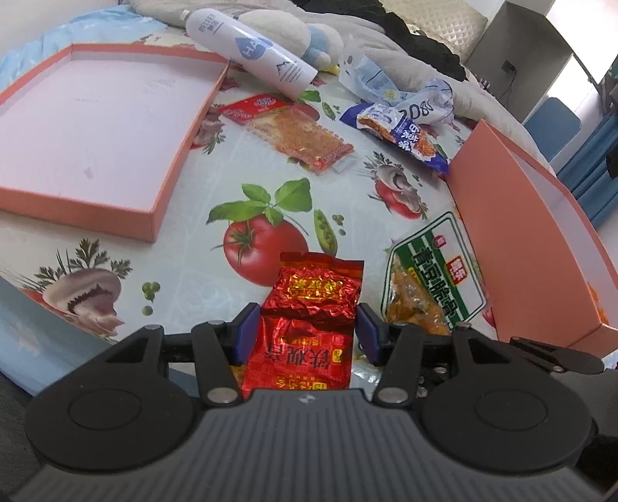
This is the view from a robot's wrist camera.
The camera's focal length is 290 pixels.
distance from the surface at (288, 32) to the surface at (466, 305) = 0.44 m
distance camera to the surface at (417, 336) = 0.09 m
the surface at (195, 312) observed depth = 0.17 m
